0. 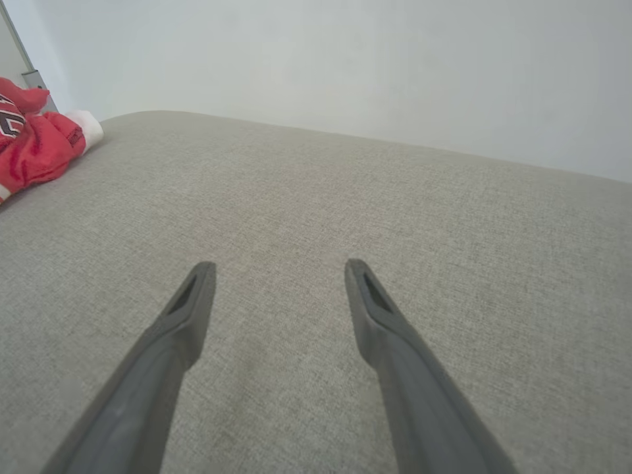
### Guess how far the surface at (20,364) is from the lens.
13.7 centimeters

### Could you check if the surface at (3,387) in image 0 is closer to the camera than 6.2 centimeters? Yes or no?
no

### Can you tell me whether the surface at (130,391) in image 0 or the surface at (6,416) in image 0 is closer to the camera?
the surface at (130,391) in image 0

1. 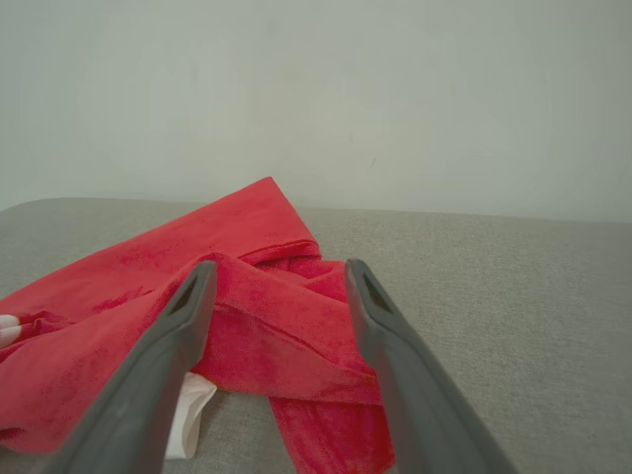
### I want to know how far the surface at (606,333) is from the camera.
19.7 centimeters

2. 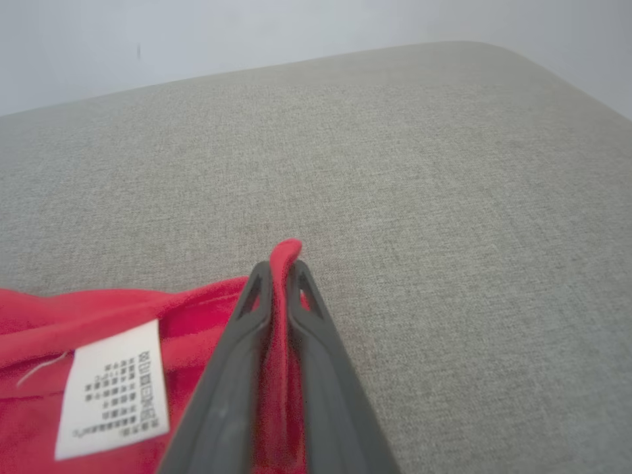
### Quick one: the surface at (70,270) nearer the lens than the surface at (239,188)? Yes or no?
yes

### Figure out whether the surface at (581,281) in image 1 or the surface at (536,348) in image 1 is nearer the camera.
the surface at (536,348) in image 1

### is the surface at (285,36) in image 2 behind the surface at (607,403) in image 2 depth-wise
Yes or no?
yes

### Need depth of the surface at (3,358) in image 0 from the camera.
13.9 centimeters

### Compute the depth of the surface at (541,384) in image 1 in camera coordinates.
17.1 centimeters

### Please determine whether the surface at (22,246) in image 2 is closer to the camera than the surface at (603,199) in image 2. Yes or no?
yes

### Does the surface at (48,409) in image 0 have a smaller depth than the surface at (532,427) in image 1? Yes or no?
yes

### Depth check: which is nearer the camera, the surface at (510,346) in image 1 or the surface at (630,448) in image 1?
the surface at (630,448) in image 1

